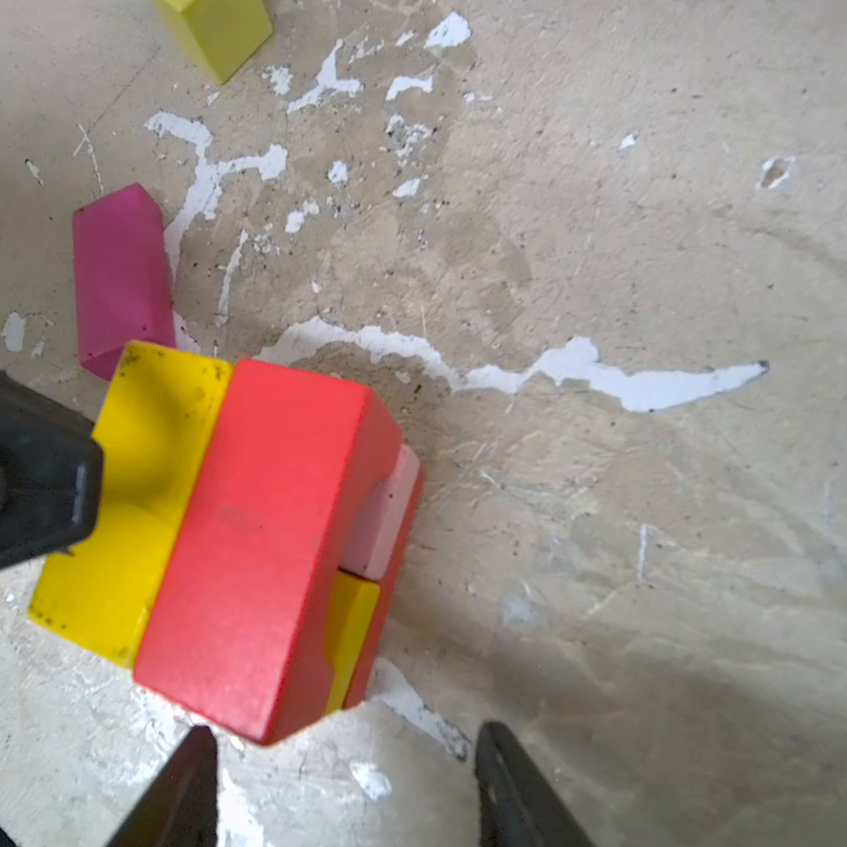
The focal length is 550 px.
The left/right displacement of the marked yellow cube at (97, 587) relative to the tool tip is 0.05 m left.
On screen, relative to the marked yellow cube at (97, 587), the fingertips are lower.
